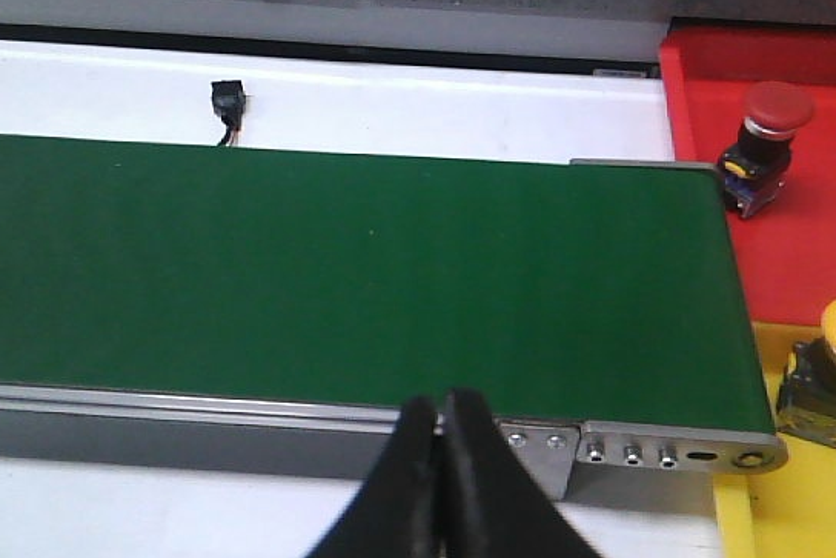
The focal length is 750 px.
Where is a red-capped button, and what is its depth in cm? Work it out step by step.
Location: (778, 106)
Edge pixels: (744, 106), (813, 106)
Span in pixels = 813 - 744 = 69 px
Real span ~ 3.6 cm
Distance from the camera = focal length * real span / span in pixels = 750 * 3.6 / 69 = 39.1 cm
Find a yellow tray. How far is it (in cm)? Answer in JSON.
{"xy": [827, 534], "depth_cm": 33.9}
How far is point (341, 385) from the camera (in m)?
0.314
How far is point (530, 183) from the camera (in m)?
0.387
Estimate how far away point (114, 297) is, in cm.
34.3
